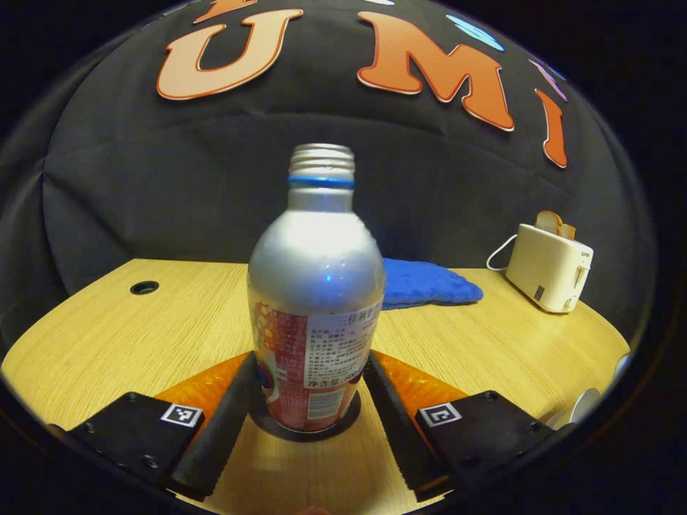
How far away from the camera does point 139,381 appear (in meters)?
0.123

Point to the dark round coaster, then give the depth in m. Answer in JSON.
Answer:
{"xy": [350, 421], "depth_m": 0.134}

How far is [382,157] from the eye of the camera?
1.286 feet

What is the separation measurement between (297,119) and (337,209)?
0.363 metres

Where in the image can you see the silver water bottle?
(314, 286)

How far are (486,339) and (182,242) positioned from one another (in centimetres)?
59.1

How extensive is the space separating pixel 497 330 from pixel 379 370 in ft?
0.975

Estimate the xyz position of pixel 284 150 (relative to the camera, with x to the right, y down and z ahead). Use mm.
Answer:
(-98, -217, 357)

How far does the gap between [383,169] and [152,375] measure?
497mm

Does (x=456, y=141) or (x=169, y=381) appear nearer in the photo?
(x=169, y=381)

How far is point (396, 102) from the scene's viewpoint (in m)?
0.333

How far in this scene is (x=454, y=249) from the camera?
1.695 feet

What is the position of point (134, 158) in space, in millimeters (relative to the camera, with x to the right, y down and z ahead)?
(-412, -241, 276)

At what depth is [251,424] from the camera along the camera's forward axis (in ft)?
0.412

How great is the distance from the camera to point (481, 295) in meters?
0.351

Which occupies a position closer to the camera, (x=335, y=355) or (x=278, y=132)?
(x=335, y=355)

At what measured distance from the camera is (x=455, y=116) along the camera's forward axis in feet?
1.184

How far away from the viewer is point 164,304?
0.851 ft

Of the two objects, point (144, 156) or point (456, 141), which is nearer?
point (144, 156)
